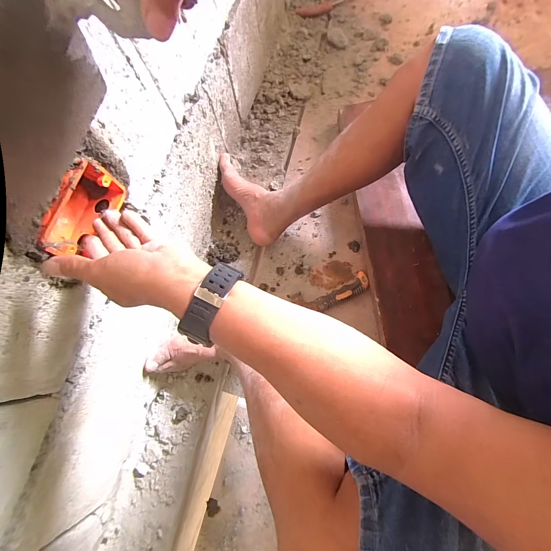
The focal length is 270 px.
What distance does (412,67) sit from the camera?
0.405m

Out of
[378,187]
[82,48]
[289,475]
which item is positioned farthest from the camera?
[378,187]

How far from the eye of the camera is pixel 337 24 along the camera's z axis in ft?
2.607

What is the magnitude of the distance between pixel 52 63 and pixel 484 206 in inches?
19.39

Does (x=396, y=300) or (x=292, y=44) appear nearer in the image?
(x=396, y=300)

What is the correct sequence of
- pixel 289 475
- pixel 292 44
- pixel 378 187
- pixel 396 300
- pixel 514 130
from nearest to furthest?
pixel 289 475 < pixel 514 130 < pixel 396 300 < pixel 378 187 < pixel 292 44

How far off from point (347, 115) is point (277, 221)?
32.0 cm

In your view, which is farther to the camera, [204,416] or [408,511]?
[204,416]

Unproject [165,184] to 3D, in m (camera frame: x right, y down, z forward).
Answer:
(-0.174, -0.145, 0.431)

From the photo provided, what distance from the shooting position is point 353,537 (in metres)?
0.236

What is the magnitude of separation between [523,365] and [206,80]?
584mm

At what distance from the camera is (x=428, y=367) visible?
14.22 inches

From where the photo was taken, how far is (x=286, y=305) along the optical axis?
0.807 ft

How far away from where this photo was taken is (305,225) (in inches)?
25.33

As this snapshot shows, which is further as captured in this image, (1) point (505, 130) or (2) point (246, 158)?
(2) point (246, 158)

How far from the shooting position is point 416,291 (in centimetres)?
51.2

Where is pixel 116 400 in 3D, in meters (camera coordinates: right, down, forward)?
(-0.260, 0.204, 0.445)

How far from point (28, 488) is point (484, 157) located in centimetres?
70.4

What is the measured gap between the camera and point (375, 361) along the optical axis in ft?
0.706

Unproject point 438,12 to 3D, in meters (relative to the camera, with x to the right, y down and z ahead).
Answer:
(0.481, -0.775, 0.802)

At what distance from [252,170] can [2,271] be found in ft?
1.803

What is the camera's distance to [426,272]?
521 millimetres

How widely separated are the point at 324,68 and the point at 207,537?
112.9 cm
